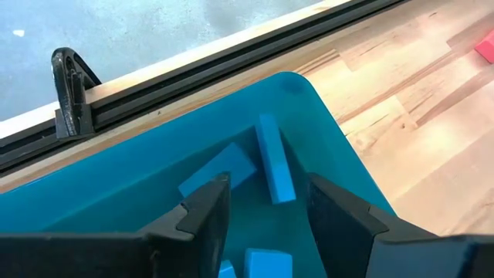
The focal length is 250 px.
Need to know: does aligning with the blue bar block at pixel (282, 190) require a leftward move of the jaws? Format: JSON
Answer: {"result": false}
